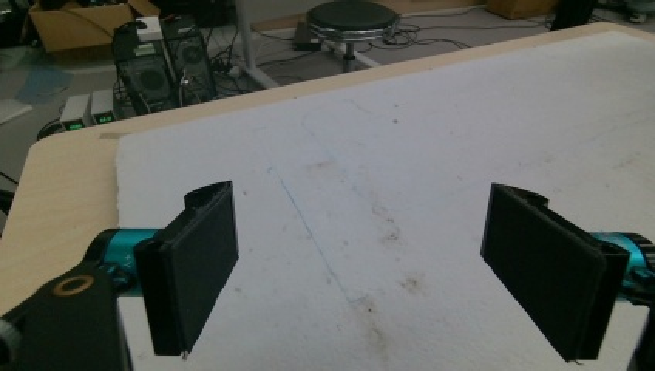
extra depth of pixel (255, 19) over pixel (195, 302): 1.536 meters
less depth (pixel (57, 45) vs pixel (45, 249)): Pixel (45, 249)
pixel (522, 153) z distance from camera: 0.322 meters
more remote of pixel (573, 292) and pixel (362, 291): Pixel (362, 291)
